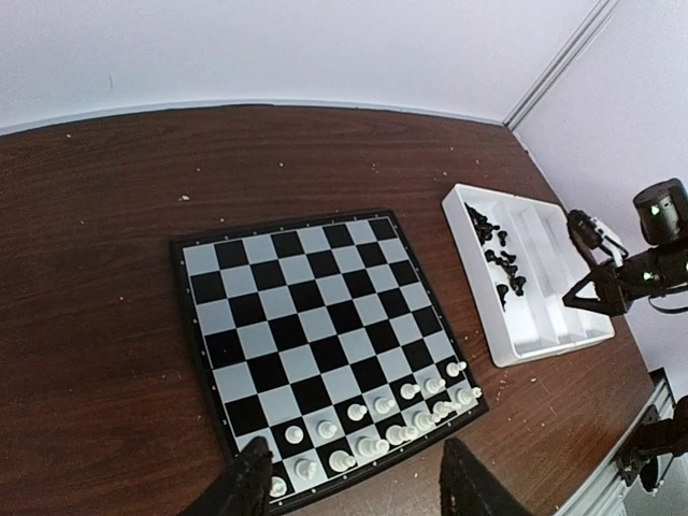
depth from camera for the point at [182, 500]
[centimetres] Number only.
24.4
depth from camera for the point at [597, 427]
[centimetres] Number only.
44.1
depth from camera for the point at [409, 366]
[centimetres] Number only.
36.8
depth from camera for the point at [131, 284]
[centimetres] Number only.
32.0
